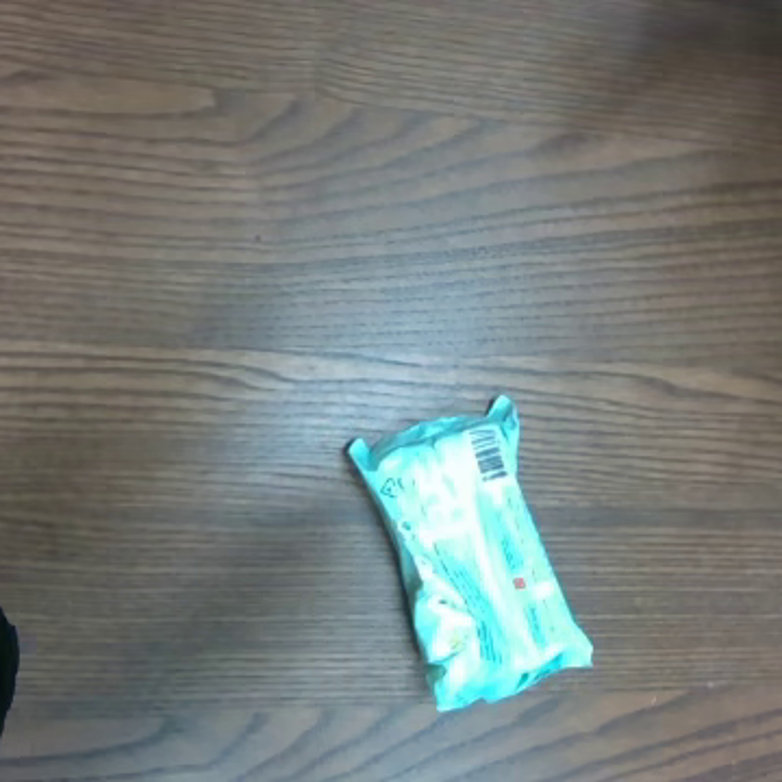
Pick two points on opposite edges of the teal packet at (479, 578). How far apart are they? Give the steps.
Actual size ≈ 12.4 cm
Edges: (429, 423), (516, 692)
Size in the image = sqrt((516 - 429)^2 + (692 - 423)^2) = 283 px
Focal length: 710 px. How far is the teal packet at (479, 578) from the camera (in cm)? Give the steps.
Distance = focal length * actual size / size in the image = 710 * 12.4 / 283 = 31.1 cm
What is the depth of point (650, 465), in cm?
35.8
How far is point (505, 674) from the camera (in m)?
0.31
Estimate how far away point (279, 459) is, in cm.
32.4
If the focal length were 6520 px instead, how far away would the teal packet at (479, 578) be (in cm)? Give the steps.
Distance = focal length * actual size / size in the image = 6520 * 12.4 / 283 = 285.7 cm
